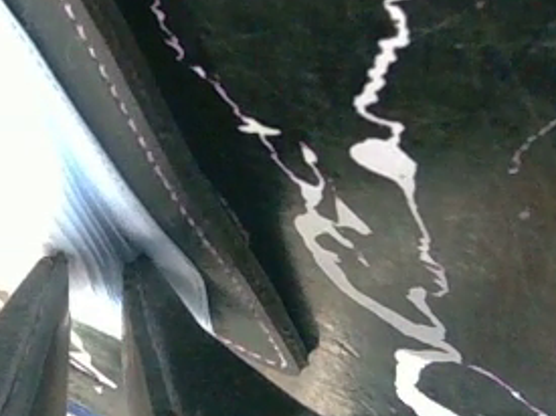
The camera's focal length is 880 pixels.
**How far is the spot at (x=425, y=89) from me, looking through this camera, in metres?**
About 0.079 metres

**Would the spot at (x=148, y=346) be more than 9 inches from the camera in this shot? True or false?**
False

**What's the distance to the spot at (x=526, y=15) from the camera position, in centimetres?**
About 6.7 centimetres

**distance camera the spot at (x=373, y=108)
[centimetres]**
About 8.5 centimetres

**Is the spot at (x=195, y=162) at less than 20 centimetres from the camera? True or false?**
True

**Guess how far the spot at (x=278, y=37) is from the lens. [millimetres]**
About 83 millimetres

